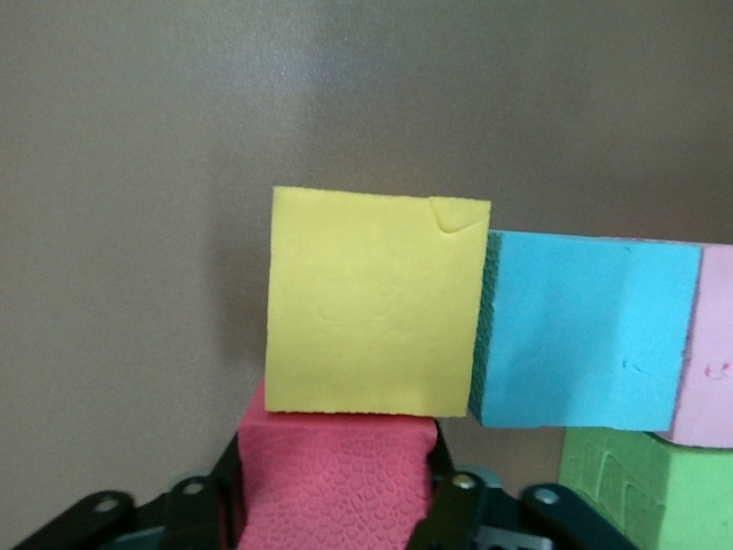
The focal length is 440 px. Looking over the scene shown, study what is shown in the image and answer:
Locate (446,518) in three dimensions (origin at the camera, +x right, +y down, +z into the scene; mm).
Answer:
(16, 52, 94)

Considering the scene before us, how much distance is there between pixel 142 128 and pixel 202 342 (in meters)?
0.087

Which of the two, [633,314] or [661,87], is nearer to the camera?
[633,314]

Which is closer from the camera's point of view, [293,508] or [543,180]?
[293,508]

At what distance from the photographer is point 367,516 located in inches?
5.20

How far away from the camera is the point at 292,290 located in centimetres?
12.0

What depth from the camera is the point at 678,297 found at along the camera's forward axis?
12.8 centimetres

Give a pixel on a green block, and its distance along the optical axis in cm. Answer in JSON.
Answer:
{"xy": [640, 487], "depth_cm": 14.7}

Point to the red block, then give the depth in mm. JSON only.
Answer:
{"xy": [339, 481], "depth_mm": 132}

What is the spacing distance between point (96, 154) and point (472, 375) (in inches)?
6.32

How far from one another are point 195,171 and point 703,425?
19.5 cm

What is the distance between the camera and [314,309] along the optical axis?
12.1cm

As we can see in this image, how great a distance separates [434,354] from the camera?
12.4 centimetres

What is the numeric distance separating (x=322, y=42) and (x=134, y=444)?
18.1 cm

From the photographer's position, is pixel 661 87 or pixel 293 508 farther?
pixel 661 87

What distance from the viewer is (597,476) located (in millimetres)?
171

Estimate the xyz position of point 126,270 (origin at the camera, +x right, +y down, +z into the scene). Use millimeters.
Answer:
(-97, -2, 176)

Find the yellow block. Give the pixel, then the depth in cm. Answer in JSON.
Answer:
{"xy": [372, 305], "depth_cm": 12.1}

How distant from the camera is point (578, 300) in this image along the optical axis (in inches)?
4.96

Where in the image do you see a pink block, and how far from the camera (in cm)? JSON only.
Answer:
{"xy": [712, 344], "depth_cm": 13.1}

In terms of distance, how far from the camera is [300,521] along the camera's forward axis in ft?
0.433

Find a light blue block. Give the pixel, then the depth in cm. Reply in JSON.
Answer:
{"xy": [584, 332], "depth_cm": 12.7}
